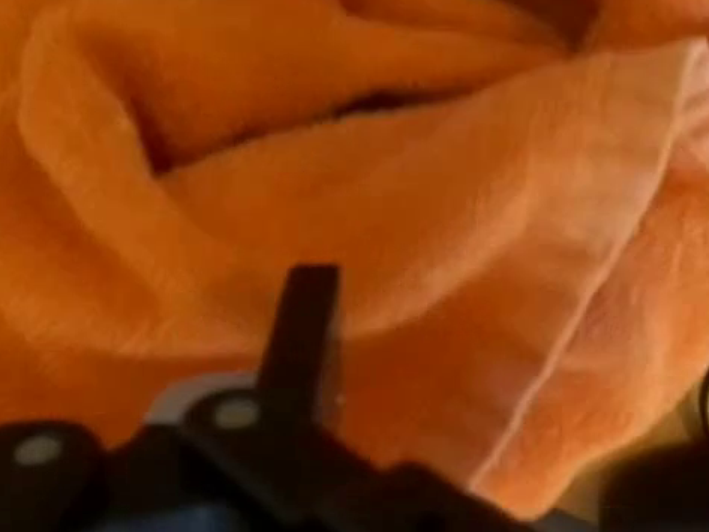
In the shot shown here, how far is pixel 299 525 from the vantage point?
9.7cm

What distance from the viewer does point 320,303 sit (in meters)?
0.142

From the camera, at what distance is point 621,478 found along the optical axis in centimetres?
44.1

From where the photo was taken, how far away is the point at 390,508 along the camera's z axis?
0.093 m

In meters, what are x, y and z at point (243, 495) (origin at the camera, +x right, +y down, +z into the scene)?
(-0.010, 0.022, 0.107)

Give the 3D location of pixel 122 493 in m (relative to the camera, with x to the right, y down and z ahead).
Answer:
(-0.023, 0.023, 0.113)

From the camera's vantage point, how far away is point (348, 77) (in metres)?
0.228

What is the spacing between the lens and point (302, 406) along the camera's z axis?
120 millimetres

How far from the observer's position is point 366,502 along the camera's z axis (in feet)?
0.310

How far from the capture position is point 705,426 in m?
0.426

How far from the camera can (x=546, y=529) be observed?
46.0 cm

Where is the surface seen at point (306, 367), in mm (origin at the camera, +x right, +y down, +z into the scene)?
(-5, 12, 128)
